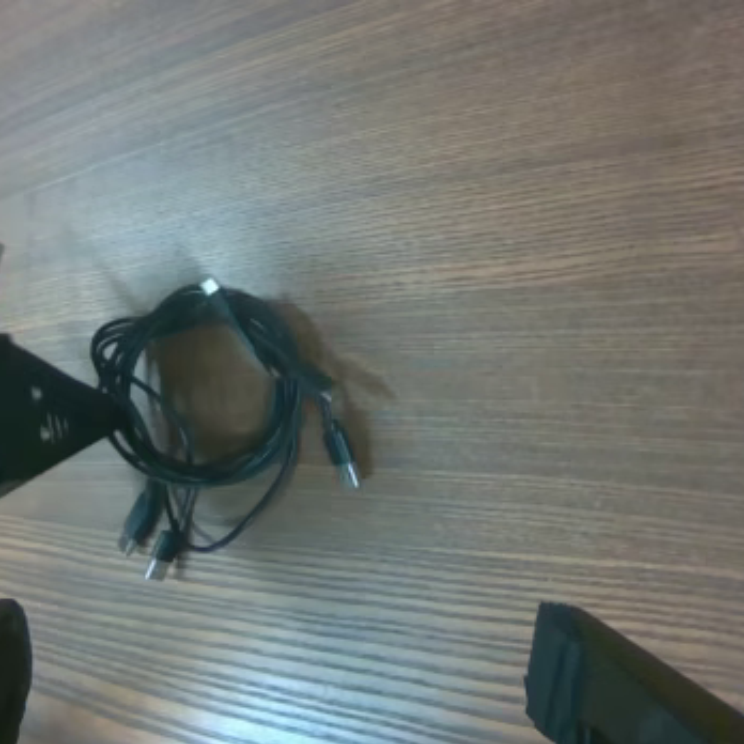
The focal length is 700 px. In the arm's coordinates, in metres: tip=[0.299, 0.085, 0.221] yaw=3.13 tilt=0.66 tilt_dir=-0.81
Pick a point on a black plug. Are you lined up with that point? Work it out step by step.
Black plug: at (137, 527)
Going straight down, the gripper lands at: (550, 478)
Error right in the image ≈ -0.227 m
Error up in the image ≈ -0.041 m
Image right, in the arm's axes = (cos(yaw), sin(yaw)) = (cos(3.13), sin(3.13)) = (-1.000, 0.012)
Image up, in the arm's axes = (-sin(yaw), cos(yaw)) = (-0.012, -1.000)
Move = error right · image right + error up · image up = -0.227 · (-1.000, 0.012) + (-0.041) · (-0.012, -1.000) = (0.227, 0.038) m
Target = tip + move = (0.299, 0.085) + (0.227, 0.038) = (0.526, 0.123) m
Length of the move = √(0.227² + 0.038²) = 0.230 m
Lined up (within 0.02 m)? 0.230 ≥ 0.02, so no
